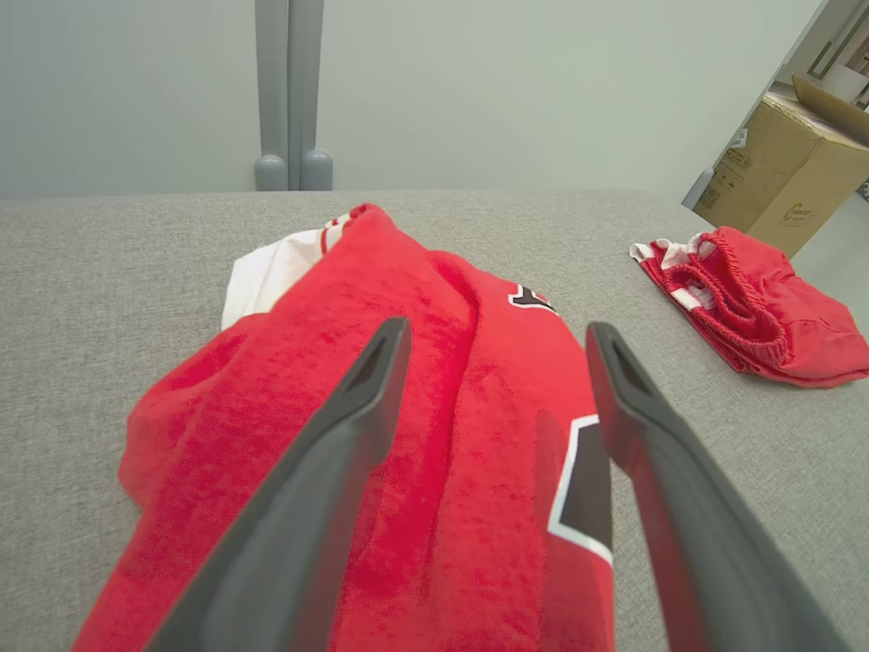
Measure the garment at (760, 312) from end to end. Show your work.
True size ≈ 13.8 cm
Opposite edges: (680, 243), (842, 382)
Apparent size = √((842 - 680)² + (382 - 243)²) = 213 px
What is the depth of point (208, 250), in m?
0.216
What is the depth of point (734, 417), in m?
0.258
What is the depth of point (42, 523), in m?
0.126
